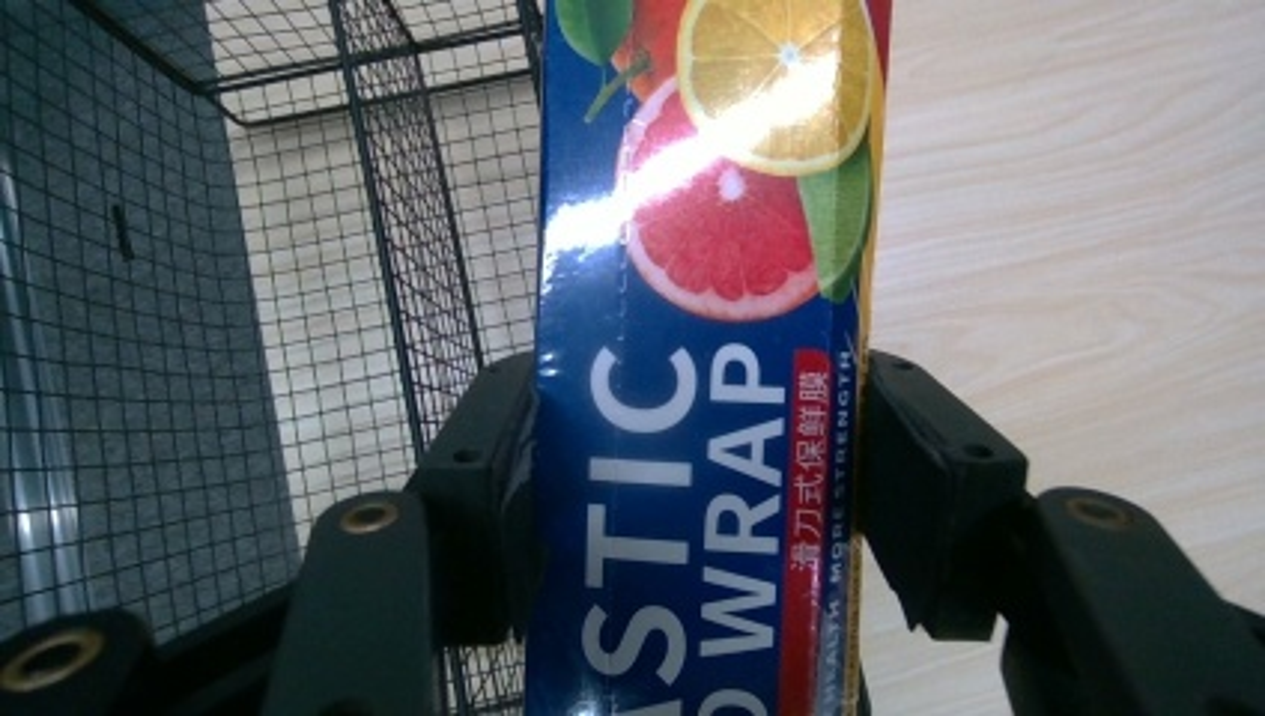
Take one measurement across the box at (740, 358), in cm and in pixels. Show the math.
Real size ≈ 4.2 cm
Edge pixels: (539, 352), (861, 362)
Size in the image = √((861 − 539)² + (362 − 352)²) = 322 px
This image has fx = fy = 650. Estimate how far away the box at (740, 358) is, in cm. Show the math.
Depth = focal length × real size ÷ size in the image = 650 × 4.2 ÷ 322 = 8.5 cm
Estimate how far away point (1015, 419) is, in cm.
37.3
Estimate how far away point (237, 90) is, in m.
0.383
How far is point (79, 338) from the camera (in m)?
0.982
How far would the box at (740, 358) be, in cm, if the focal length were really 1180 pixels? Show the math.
Depth = focal length × real size ÷ size in the image = 1180 × 4.2 ÷ 322 = 15.4 cm
